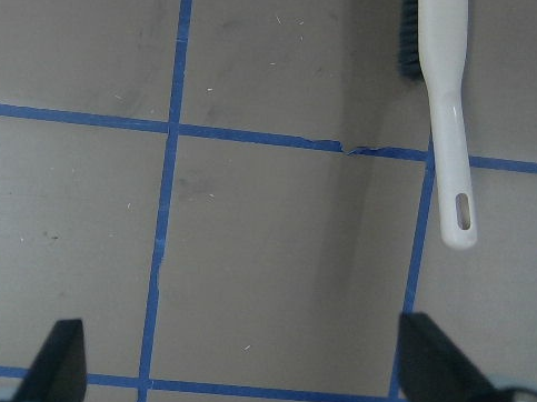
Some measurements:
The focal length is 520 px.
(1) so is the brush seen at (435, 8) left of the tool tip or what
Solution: No
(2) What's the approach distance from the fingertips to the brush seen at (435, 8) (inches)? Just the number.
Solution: 10.3
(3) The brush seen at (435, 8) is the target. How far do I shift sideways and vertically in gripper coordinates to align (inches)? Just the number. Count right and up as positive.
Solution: (6.7, 5.4)
